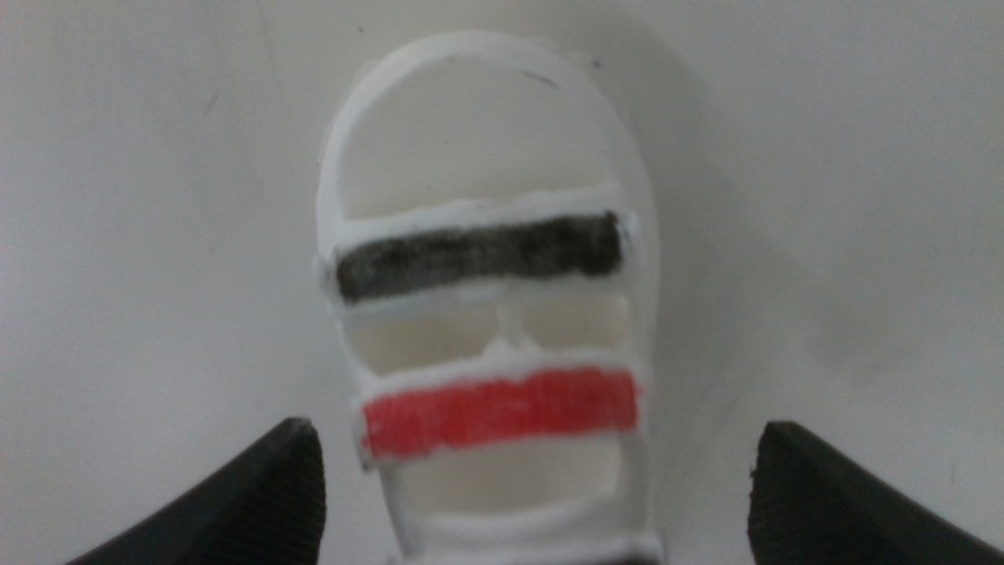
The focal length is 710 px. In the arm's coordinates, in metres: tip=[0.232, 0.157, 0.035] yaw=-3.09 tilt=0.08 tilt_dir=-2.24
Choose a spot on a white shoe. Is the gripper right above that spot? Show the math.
White shoe: at (488, 298)
Where the gripper would land: (522, 405)
Gap right in the picture: about -0.008 m
Gap up in the picture: about 0.037 m
Picture right, in the arm's axes = (cos(yaw), sin(yaw)) = (cos(-3.09), sin(-3.09)) = (-0.999, -0.052)
Picture up, in the arm's axes = (-sin(yaw), cos(yaw)) = (0.052, -0.999)
Move = gap right * picture right + gap up * picture up = -0.008 * (-0.999, -0.052) + 0.037 * (0.052, -0.999) = (0.010, -0.037) m
Goal = tip + move = (0.232, 0.157) + (0.010, -0.037) = (0.242, 0.120) m
Length of the move = sqrt(0.010^2 + (-0.037)^2) = 0.038 m
Lined up (within 0.02 m)? 0.038 >= 0.02, so no
